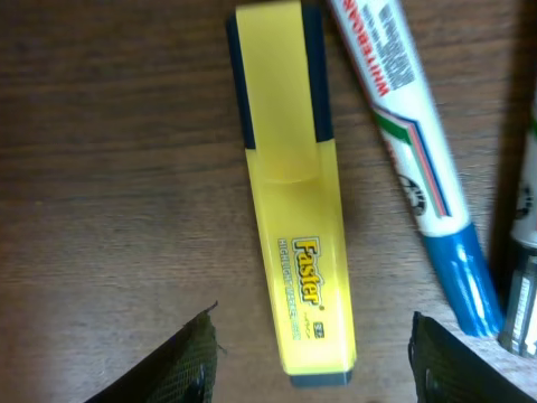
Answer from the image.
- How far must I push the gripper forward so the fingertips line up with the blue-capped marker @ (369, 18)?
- 2.5 cm
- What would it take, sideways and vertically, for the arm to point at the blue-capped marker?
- 1.3 cm right, 7.5 cm up
